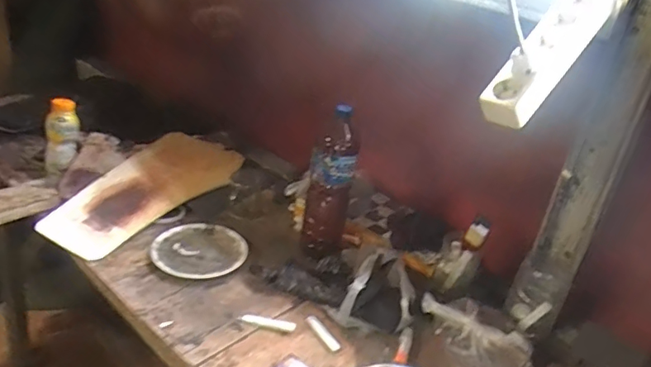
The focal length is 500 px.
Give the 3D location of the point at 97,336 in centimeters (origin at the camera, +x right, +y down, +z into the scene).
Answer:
(-75.7, 50.8, 168.6)

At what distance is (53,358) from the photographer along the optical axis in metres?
1.606

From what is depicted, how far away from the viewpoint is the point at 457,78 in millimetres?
1356

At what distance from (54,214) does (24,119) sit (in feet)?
1.242

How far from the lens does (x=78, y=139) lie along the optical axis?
109.8 centimetres

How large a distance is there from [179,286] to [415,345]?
0.417 meters

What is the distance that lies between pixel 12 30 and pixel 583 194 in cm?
189.5

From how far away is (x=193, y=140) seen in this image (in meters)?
1.279

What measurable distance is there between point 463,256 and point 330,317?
265 mm

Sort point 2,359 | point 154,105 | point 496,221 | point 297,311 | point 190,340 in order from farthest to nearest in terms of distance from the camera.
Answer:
1. point 2,359
2. point 154,105
3. point 496,221
4. point 297,311
5. point 190,340

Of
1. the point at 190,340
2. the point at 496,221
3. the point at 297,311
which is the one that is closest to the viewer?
the point at 190,340

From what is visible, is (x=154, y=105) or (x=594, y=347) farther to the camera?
(x=154, y=105)

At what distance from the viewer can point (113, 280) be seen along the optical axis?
87.2 centimetres

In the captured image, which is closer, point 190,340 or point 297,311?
point 190,340

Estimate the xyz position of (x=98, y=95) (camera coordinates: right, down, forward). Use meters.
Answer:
(-0.596, -0.231, 1.335)

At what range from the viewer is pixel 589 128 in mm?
801

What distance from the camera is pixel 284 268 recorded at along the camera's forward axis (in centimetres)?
91.0

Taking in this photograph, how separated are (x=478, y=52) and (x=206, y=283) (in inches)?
35.53

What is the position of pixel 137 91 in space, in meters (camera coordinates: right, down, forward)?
(-0.515, -0.253, 1.391)

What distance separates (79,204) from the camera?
3.205 ft

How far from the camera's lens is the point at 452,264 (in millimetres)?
923

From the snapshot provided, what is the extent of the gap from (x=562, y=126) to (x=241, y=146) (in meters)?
0.905

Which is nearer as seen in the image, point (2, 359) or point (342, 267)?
point (342, 267)
